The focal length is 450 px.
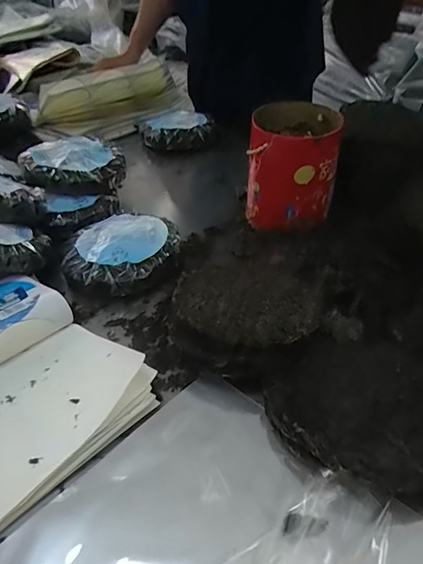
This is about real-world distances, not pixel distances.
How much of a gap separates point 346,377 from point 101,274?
1.277 feet

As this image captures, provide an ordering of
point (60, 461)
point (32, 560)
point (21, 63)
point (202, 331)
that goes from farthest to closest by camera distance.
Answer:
point (21, 63), point (202, 331), point (60, 461), point (32, 560)

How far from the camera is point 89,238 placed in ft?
2.515

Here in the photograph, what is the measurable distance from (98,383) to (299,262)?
38.2cm

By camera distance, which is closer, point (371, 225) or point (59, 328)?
point (59, 328)

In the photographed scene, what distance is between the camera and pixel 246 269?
2.350ft

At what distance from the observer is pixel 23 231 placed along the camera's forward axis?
738mm

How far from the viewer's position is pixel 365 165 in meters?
0.832

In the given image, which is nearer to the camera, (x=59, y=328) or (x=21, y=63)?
(x=59, y=328)

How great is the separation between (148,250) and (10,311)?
0.229 m

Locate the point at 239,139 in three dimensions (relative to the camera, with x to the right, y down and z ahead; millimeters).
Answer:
(65, -330, 1086)

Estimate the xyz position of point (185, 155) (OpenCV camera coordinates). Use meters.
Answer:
(-0.065, -0.307, 1.136)

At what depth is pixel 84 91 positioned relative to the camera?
1.179 meters

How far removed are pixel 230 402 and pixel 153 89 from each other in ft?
3.521

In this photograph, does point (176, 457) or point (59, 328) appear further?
point (59, 328)

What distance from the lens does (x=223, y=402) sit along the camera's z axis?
569mm

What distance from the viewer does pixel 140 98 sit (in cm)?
132.9

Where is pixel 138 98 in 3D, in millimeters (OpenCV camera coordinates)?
(-207, -518, 1327)

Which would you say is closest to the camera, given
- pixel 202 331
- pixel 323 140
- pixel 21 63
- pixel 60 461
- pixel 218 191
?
pixel 60 461

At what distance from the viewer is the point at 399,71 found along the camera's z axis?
2130 millimetres

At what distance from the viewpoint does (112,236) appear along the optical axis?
75.7 centimetres

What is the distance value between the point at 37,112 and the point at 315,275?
0.861 m

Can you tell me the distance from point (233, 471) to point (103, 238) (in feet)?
1.431
